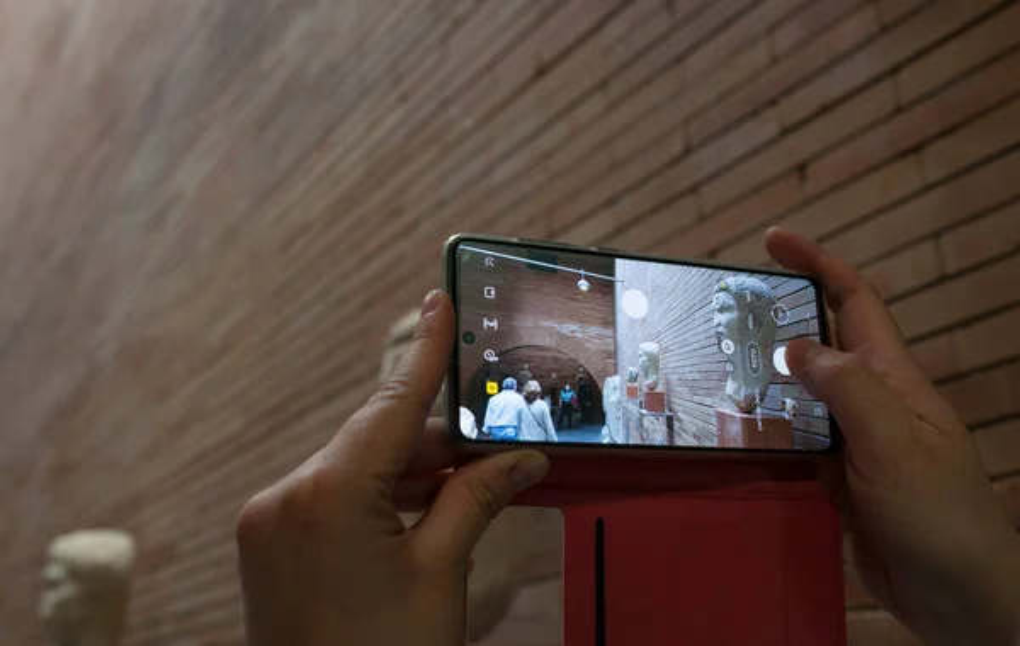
To grasp the smartphone, the gripper must open about 80 mm.
The maximum extent of the smartphone is roughly 156 mm.
